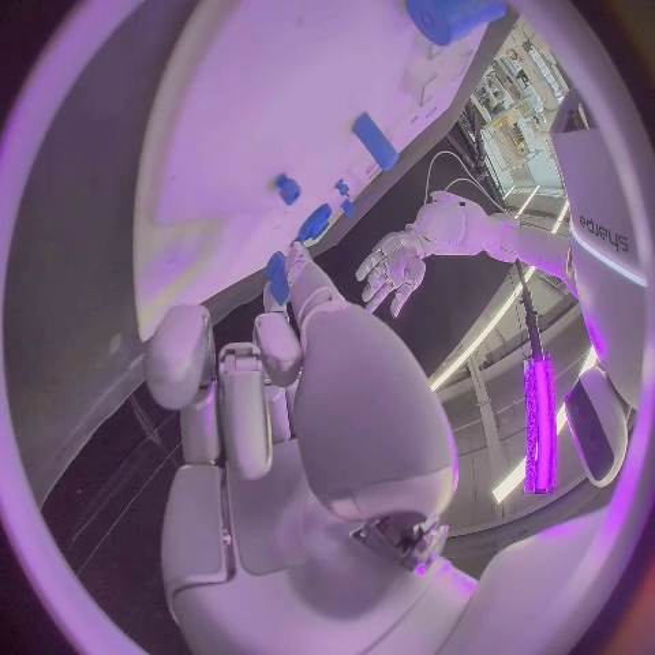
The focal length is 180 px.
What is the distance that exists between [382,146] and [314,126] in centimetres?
5.4

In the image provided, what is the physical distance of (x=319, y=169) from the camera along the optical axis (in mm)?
135

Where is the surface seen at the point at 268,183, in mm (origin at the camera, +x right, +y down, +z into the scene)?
(-33, -71, 98)

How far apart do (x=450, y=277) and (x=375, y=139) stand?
1.248 meters

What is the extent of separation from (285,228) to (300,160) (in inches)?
4.67

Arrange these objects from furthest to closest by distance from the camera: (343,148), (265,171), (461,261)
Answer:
(461,261)
(343,148)
(265,171)

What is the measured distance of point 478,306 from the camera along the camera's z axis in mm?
1104

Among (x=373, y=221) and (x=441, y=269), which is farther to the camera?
(x=441, y=269)

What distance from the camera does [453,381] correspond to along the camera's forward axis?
8.548ft

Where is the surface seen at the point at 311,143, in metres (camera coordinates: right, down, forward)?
(-0.006, -0.091, 0.092)

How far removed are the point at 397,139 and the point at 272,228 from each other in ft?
0.698

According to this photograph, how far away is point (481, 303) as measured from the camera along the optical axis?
1.101 meters

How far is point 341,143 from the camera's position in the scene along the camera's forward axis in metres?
0.118

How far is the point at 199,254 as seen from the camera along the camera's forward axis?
0.108 m

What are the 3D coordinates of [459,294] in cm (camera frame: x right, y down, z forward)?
(96.1, -18.7, 106.2)

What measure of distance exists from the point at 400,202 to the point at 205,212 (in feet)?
2.730

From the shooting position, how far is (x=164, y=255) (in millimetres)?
75

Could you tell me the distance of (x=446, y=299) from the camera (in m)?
1.065

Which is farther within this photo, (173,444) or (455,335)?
(455,335)

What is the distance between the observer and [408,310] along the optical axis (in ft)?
3.481

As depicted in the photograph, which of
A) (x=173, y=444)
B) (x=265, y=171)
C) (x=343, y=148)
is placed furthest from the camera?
(x=173, y=444)

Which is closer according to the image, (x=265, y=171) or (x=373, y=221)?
(x=265, y=171)

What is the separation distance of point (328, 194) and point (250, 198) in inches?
6.15
